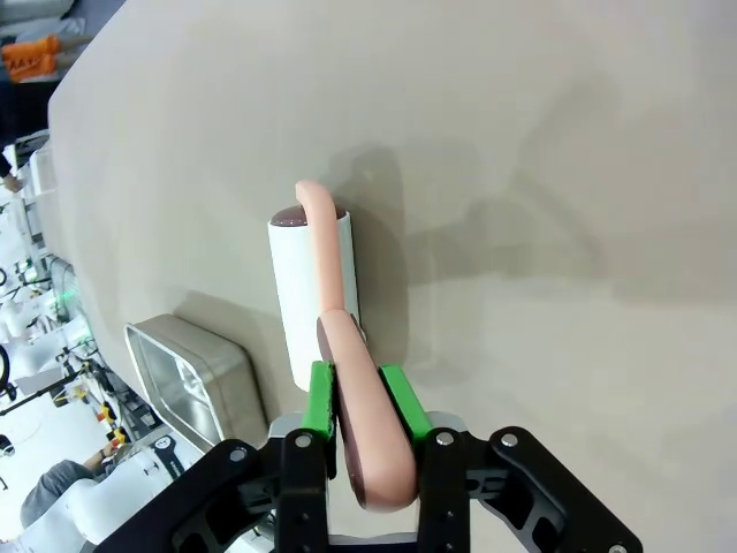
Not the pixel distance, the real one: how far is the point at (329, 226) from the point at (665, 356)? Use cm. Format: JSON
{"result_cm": 16.4}

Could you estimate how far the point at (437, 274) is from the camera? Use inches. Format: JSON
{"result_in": 8.3}

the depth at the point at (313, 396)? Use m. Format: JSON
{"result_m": 0.140}

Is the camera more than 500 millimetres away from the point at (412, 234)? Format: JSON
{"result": false}

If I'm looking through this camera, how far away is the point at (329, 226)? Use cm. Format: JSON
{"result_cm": 18.9}

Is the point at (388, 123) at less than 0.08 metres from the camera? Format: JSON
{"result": false}

